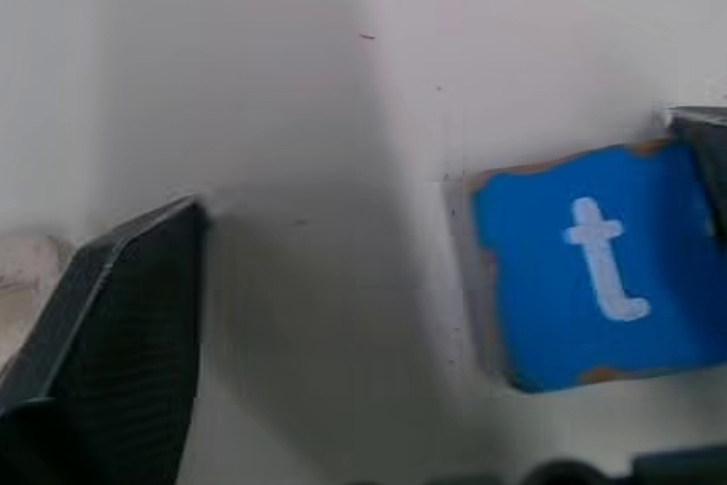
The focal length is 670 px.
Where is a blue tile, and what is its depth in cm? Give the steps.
Location: (611, 277)
Edges: (587, 154), (635, 375)
Apparent size = √((635 - 587)² + (375 - 154)²) = 226 px
Actual size ≈ 3.0 cm
Distance = focal length × actual size / apparent size = 670 × 3.0 / 226 = 8.9 cm
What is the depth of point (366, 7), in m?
0.116
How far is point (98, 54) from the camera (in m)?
0.119
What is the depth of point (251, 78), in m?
0.115
